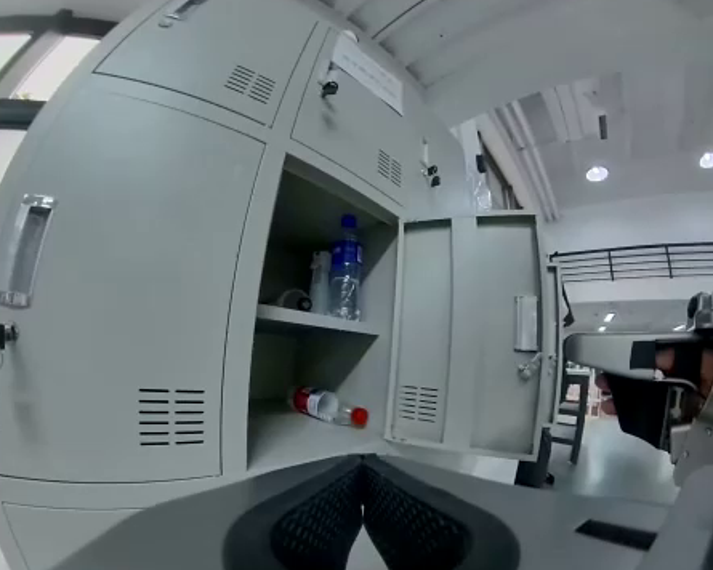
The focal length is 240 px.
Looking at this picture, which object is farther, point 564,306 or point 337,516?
point 564,306

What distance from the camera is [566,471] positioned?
1098mm

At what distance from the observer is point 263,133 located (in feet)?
1.02

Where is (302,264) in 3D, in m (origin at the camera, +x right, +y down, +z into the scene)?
(-0.161, -0.062, 0.718)

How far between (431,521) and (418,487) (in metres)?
0.01

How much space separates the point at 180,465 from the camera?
17.3cm

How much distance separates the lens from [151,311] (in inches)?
7.74

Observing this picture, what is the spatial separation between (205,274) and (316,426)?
0.35 m

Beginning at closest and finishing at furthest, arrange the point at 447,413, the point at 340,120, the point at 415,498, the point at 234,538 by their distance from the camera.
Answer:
the point at 234,538, the point at 415,498, the point at 447,413, the point at 340,120

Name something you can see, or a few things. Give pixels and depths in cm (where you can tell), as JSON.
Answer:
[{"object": "upright water bottle", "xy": [346, 264]}, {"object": "red-capped bottle", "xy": [326, 405], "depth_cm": 48.3}]

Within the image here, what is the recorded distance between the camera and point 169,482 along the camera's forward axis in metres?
0.16

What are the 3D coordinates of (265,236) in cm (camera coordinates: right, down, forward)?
(-11.1, -6.2, 29.2)

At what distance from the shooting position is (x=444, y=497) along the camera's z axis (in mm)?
57

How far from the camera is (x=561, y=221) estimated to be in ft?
16.79

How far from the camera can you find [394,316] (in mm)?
428

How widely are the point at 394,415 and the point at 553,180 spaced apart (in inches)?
255.26

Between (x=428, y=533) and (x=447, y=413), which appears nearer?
(x=428, y=533)

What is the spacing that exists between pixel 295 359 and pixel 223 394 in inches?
18.51
